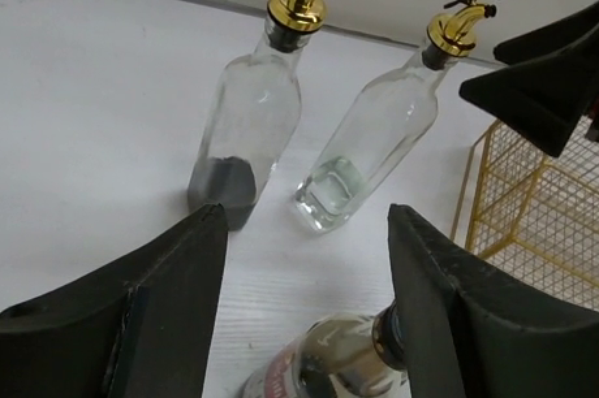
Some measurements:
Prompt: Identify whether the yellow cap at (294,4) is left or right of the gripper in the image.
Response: Left.

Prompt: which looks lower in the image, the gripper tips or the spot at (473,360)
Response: The spot at (473,360).

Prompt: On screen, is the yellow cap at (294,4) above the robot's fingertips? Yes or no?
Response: Yes.

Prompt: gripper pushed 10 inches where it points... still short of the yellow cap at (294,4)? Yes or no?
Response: No.

